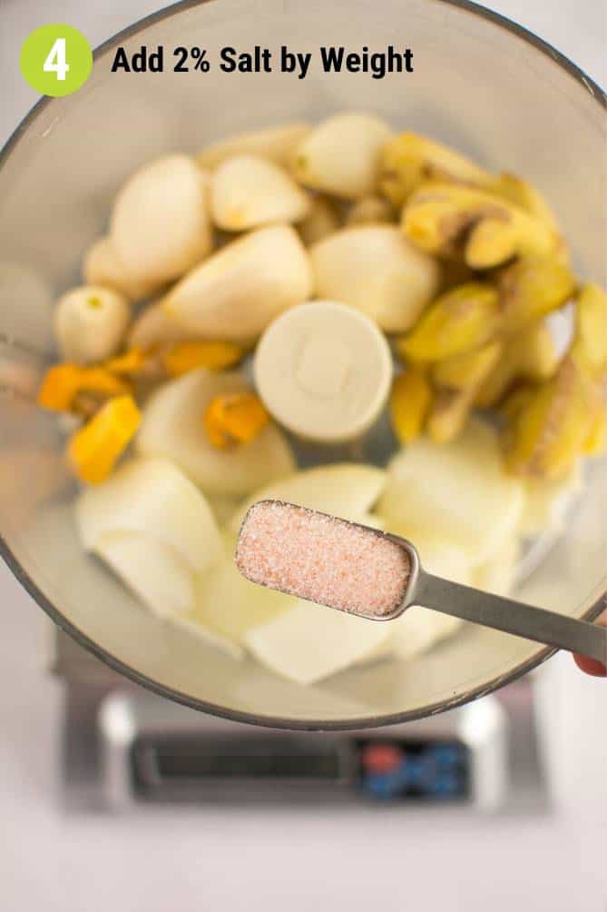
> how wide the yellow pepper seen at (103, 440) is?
1.3 centimeters
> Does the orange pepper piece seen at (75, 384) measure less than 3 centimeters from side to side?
yep
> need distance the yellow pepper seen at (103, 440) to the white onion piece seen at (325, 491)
6.5 centimeters
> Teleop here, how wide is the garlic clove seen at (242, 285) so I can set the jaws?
2.5 centimeters
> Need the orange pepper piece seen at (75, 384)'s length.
2.6 centimeters
